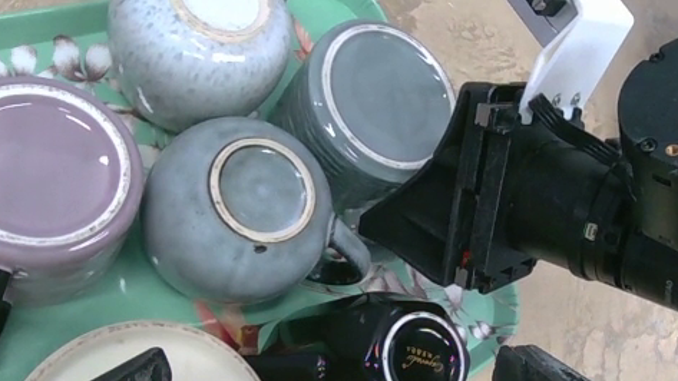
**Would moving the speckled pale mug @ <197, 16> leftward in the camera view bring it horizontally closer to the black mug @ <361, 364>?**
no

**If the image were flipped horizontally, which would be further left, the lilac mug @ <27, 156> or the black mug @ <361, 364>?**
the black mug

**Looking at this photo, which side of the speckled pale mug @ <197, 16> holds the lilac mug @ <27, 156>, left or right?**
left

